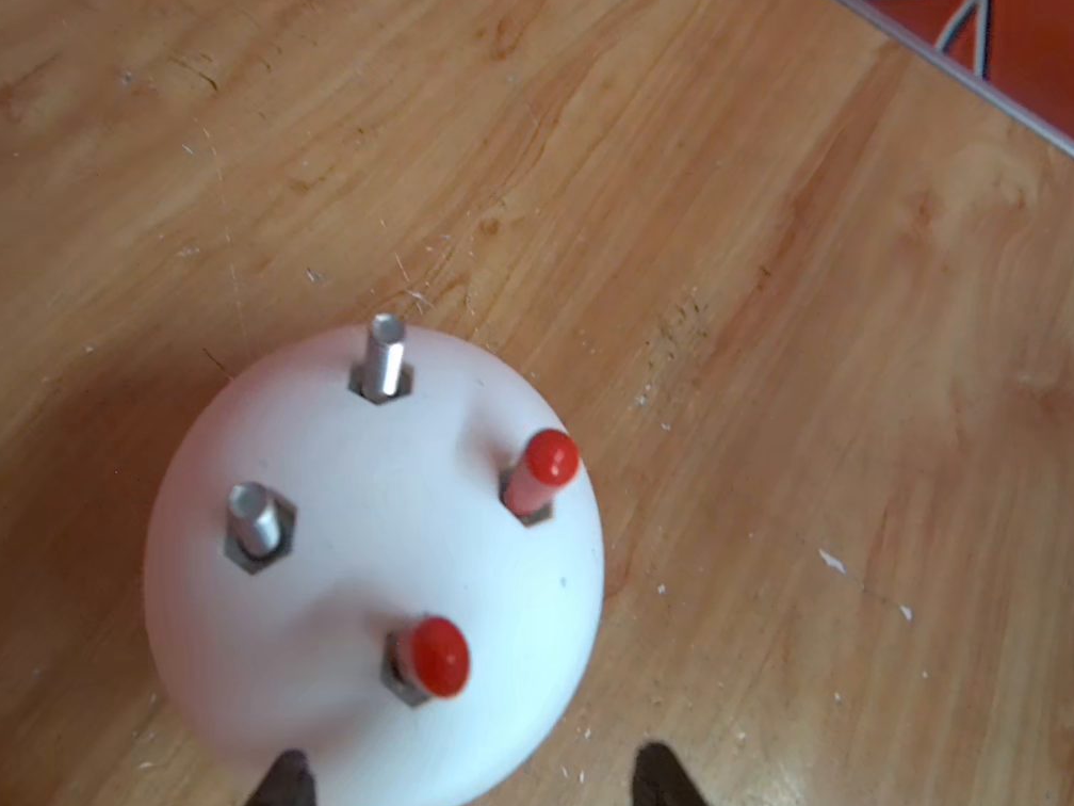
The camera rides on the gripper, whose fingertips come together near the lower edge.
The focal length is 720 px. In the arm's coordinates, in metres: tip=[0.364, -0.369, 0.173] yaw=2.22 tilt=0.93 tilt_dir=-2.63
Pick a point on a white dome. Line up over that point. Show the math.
White dome: pixel (407, 533)
Going straight down, the gripper lands at: (425, 770)
Gap right in the picture: about -0.006 m
Gap up in the picture: about 0.041 m
Picture right, in the arm's axes = (cos(yaw), sin(yaw)) = (cos(2.22), sin(2.22)) = (-0.605, 0.797)
Picture up, in the arm's axes = (-sin(yaw), cos(yaw)) = (-0.797, -0.605)
Move = gap right * picture right + gap up * picture up = -0.006 * (-0.605, 0.797) + 0.041 * (-0.797, -0.605) = (-0.029, -0.030) m
New position = tip + move = (0.364, -0.369) + (-0.029, -0.030) = (0.335, -0.399) m
Distance to move = sqrt((-0.029)^2 + (-0.030)^2) = 0.042 m
Lined up before the move (within 0.02 m)? 0.042 >= 0.02, so no
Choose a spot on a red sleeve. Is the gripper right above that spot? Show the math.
Red sleeve: pixel (435, 656)
Going straight down, the gripper lands at: (425, 770)
Gap right in the picture: about -0.002 m
Gap up in the picture: about 0.017 m
Picture right, in the arm's axes = (cos(yaw), sin(yaw)) = (cos(2.22), sin(2.22)) = (-0.605, 0.797)
Picture up, in the arm's axes = (-sin(yaw), cos(yaw)) = (-0.797, -0.605)
Move = gap right * picture right + gap up * picture up = -0.002 * (-0.605, 0.797) + 0.017 * (-0.797, -0.605) = (-0.012, -0.012) m
New position = tip + move = (0.364, -0.369) + (-0.012, -0.012) = (0.352, -0.381) m
Distance to move = sqrt((-0.012)^2 + (-0.012)^2) = 0.017 m
Lined up (within 0.02 m)? 0.017 < 0.02, so yes
